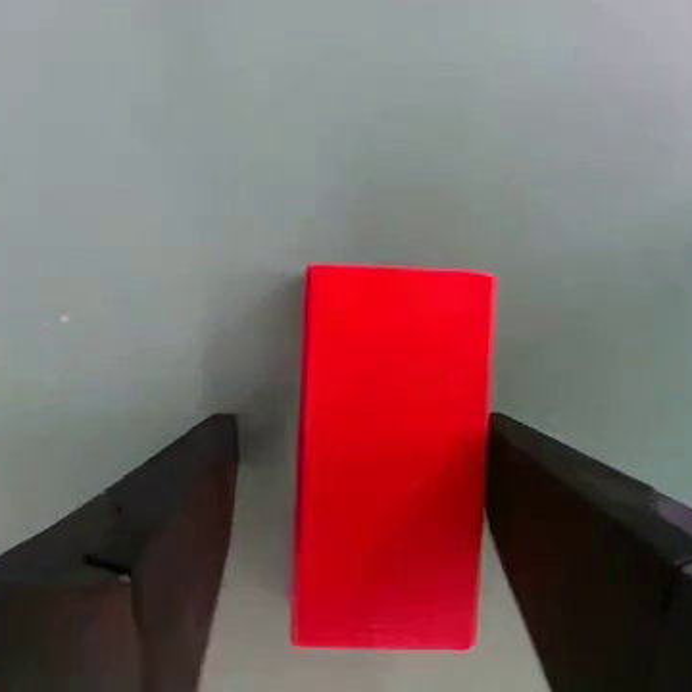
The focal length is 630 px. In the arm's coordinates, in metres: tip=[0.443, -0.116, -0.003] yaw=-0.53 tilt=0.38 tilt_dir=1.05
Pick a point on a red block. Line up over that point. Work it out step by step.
Red block: pixel (398, 320)
Spot straight below the gripper: (372, 449)
Offset right in the picture: about 0.002 m
Offset up in the picture: about 0.021 m
Picture right, in the arm's axes = (cos(yaw), sin(yaw)) = (cos(-0.53), sin(-0.53)) = (0.863, -0.506)
Picture up, in the arm's axes = (-sin(yaw), cos(yaw)) = (0.506, 0.863)
Move = offset right * picture right + offset up * picture up = 0.002 * (0.863, -0.506) + 0.021 * (0.506, 0.863) = (0.012, 0.017) m
Goal = tip + move = (0.443, -0.116) + (0.012, 0.017) = (0.455, -0.099) m
Length of the move = sqrt(0.012^2 + 0.017^2) = 0.021 m
Lined up before the move (within 0.02 m)? 0.021 >= 0.02, so no
